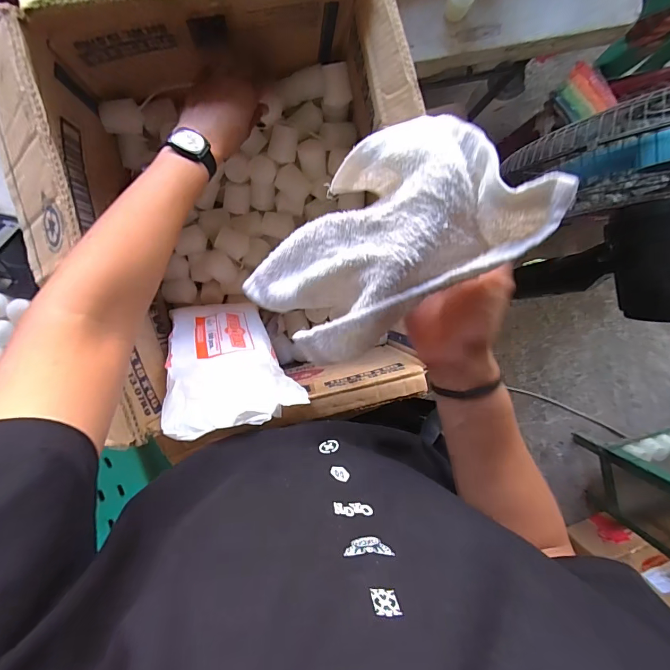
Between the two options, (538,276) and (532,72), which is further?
(532,72)

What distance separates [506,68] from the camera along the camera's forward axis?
1.059 metres

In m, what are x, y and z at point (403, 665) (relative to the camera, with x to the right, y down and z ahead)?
(0.030, 0.143, 0.173)

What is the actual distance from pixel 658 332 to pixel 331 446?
170.8 centimetres

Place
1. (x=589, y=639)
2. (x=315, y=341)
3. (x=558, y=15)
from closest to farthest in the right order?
1. (x=589, y=639)
2. (x=315, y=341)
3. (x=558, y=15)

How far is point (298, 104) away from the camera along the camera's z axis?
558 mm

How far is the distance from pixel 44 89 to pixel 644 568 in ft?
6.296

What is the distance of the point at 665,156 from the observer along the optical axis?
49.2 centimetres

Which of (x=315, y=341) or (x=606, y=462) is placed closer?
(x=315, y=341)

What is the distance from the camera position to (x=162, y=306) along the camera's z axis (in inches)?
23.60

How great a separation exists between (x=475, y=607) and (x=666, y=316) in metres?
0.479

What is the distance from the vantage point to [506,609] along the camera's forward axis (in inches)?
8.18

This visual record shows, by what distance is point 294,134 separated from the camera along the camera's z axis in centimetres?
54.8

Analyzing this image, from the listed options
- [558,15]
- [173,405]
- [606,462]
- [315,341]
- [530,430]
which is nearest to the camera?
[315,341]

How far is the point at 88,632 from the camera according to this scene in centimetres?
17.4

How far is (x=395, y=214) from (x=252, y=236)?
381mm

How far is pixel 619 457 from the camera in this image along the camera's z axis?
1.335 meters

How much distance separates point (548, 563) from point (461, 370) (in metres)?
0.142

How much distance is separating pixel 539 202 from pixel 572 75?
1228 millimetres

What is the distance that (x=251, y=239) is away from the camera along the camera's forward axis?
23.81 inches

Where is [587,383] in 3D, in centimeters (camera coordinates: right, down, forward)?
(96.9, 18.6, 154.2)

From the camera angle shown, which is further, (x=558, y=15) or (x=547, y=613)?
(x=558, y=15)

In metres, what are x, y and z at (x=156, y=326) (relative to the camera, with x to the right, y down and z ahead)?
(-0.249, -0.011, 0.560)
